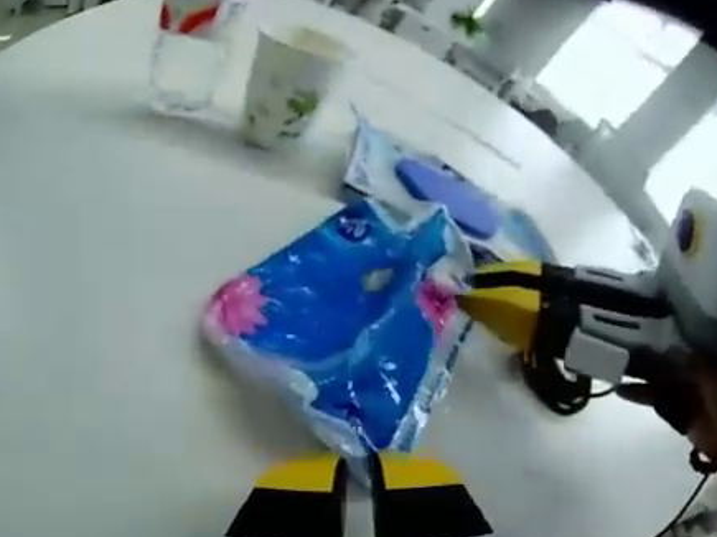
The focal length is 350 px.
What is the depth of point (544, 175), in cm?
57.3
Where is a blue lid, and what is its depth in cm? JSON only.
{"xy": [437, 188], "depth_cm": 27.3}
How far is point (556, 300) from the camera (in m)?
0.160
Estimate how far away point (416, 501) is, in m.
0.075
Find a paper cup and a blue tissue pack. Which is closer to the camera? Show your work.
Paper cup: pixel (289, 89), depth ~ 18.1 cm
Blue tissue pack: pixel (338, 320), depth ~ 16.1 cm
Compare the depths: 16.1 < 18.1
Answer: blue tissue pack
